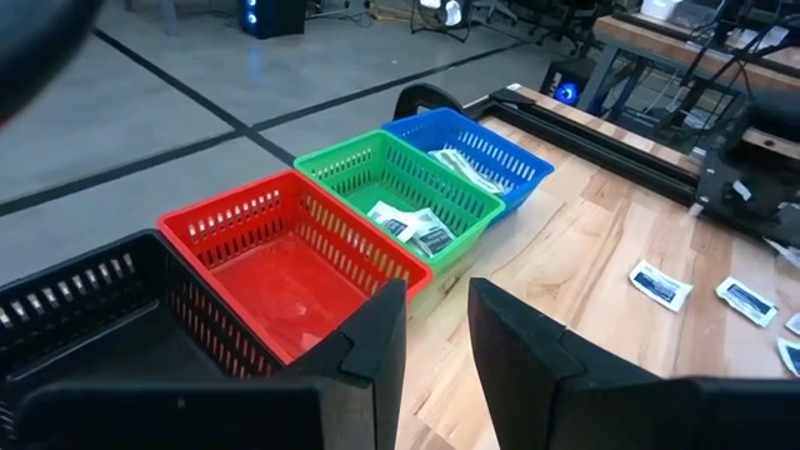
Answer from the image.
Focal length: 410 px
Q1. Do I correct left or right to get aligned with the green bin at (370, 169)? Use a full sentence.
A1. Measured against the claw, the green bin at (370, 169) lies left.

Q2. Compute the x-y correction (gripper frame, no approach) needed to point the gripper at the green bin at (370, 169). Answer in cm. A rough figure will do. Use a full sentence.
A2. The in-plane displacement from the gripper axis to the green bin at (370, 169) amounts to 4cm to the left and 3cm down.

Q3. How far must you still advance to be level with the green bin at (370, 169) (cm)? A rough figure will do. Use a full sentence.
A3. Counting only the direction the gripper points, the green bin at (370, 169) is ahead of the jaw tips by 32cm.

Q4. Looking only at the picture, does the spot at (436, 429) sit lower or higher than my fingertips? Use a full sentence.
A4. In the picture, the spot at (436, 429) appears lower than the fingertips.

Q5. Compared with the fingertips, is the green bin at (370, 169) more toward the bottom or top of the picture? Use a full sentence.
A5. The green bin at (370, 169) is closer to the top edge than the fingertips.

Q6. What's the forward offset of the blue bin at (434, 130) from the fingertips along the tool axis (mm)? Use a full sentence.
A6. Ignoring sideways offset, the blue bin at (434, 130) is ahead of the fingertips along the gripper's pointing direction by 393mm.

